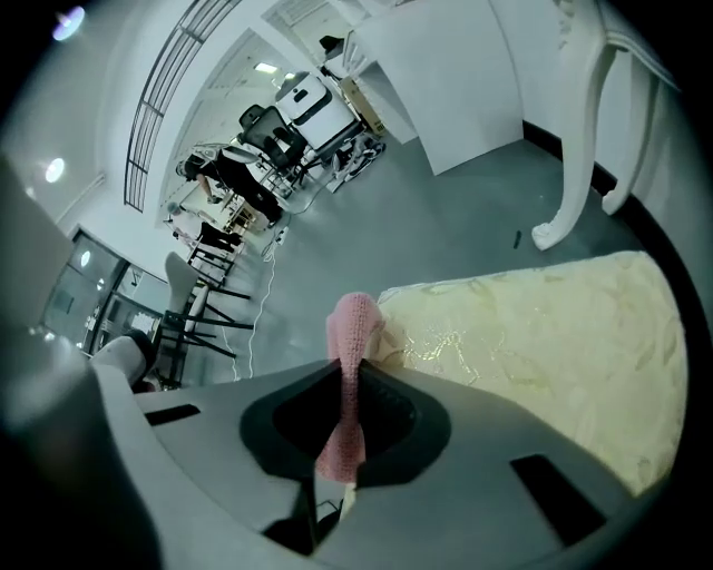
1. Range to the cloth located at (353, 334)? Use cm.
Roughly 10 cm from the viewpoint.
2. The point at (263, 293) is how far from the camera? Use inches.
51 in.
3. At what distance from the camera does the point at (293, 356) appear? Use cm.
Depth: 77 cm.
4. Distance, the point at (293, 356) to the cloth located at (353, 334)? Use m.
That's roughly 0.82 m.
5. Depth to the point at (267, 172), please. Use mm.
Maybe 2626 mm.
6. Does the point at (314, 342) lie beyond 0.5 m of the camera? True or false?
true
